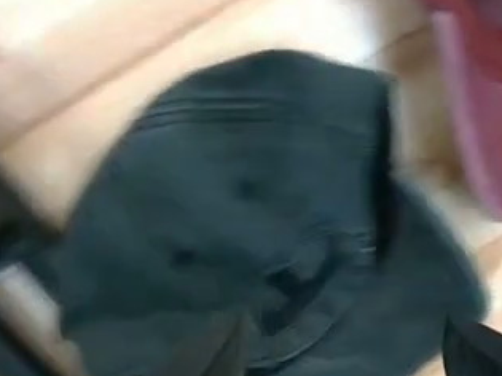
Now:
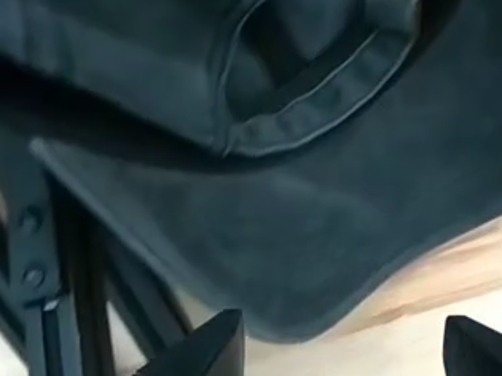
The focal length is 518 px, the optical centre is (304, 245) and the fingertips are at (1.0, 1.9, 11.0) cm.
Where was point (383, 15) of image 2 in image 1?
[351, 257]
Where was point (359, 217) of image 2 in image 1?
[363, 369]
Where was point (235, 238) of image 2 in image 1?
out of view
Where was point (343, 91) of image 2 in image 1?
[334, 299]
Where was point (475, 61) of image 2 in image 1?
[412, 266]
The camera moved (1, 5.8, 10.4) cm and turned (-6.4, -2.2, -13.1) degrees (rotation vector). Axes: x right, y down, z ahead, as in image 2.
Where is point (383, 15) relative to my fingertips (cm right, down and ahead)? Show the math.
Same point in image 1: (351, 257)
Lens distortion: small
Corrected for the turn = (351, 257) rotated by (6.4, 2.2, 13.1) degrees = (374, 212)
Parallax in y = 212 - 15 = 197 px
Pixels from centre = 212 - 245 = -33 px
Depth = (focal length * move down - pixels from centre * move ahead) / parallax = (518 * 5.8 - (-33) * 10.4) / 197 = (3004.4 - (-343.2)) / 197 = 3347.6 / 197 = 17.0 cm
Right of the camera = (x - centre x) * depth / focal length = (383 - 304) * 17.0 / 518 = 2.6 cm
Down from the camera = (y - centre y) * depth / focal length = (15 - 245) * 17.0 / 518 = -7.5 cm
Offset = (right, down, depth) - fingertips = (2.6, -7.5, 17.0) - (1.0, 1.9, 11.0) = (1.6, -9.4, 6.0) cm
Is that point where the fingertips would close? no
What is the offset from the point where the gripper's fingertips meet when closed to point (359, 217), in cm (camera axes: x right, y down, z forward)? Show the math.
Same point in image 1: (363, 369)
Lens distortion: small
Corrected for the turn = (363, 369) rotated by (6.4, 2.2, 13.1) degrees = (359, 322)
Parallax in y = 322 - 217 = 105 px
Pixels from centre = 322 - 245 = 77 px
Depth = (focal length * move down - pixels from centre * move ahead) / parallax = (518 * 5.8 - 77 * 10.4) / 105 = (3004.4 - 800.8) / 105 = 2203.6 / 105 = 21.0 cm
Right of the camera = (x - centre x) * depth / focal length = (359 - 304) * 21.0 / 518 = 2.2 cm
Down from the camera = (y - centre y) * depth / focal length = (217 - 245) * 21.0 / 518 = -1.1 cm
Offset = (right, down, depth) - fingertips = (2.2, -1.1, 21.0) - (1.0, 1.9, 11.0) = (1.2, -3.0, 10.0) cm
Is that point where the fingertips would close? no
